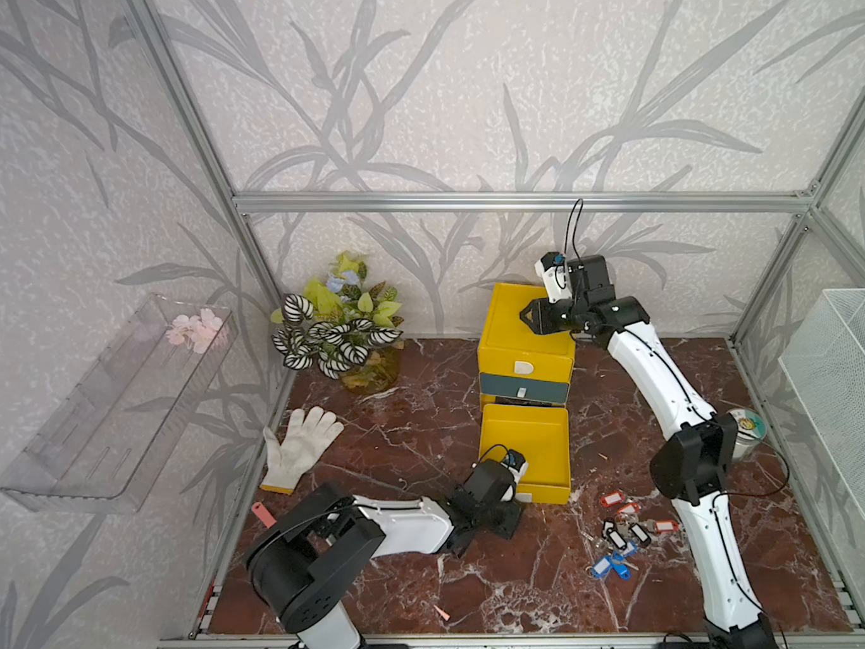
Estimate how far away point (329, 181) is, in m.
0.945
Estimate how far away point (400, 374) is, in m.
1.158
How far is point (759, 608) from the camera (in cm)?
65.8
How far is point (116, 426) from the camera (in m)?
0.698
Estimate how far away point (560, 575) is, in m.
0.849
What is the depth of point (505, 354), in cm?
90.0
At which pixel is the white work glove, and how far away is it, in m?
(309, 434), 1.034 m
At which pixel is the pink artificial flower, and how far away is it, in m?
(199, 330), 0.783 m
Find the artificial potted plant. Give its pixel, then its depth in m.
(345, 326), 0.881 m
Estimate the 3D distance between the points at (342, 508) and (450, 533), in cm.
19.0
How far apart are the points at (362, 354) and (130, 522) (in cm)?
45.7
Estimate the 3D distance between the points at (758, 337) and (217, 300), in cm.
126.7
